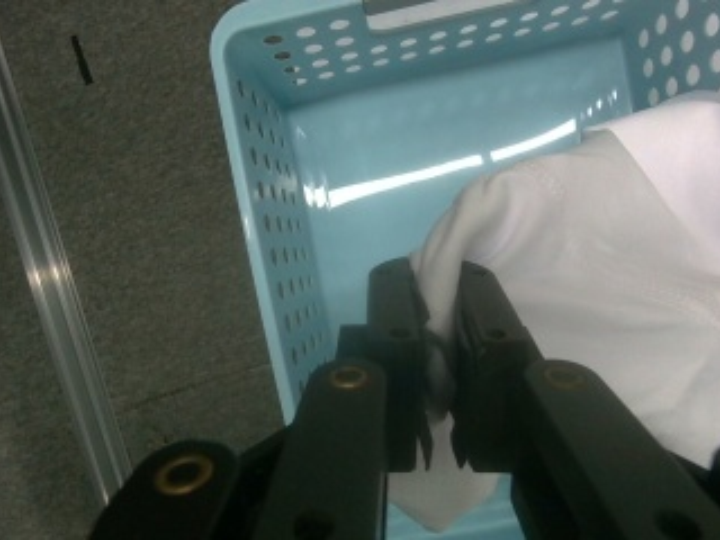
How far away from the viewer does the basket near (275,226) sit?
8.8 inches
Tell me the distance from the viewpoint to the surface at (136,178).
39.7 inches
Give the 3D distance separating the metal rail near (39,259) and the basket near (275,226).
39.8 inches
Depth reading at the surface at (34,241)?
40.3 inches
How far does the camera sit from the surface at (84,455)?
41.0 inches
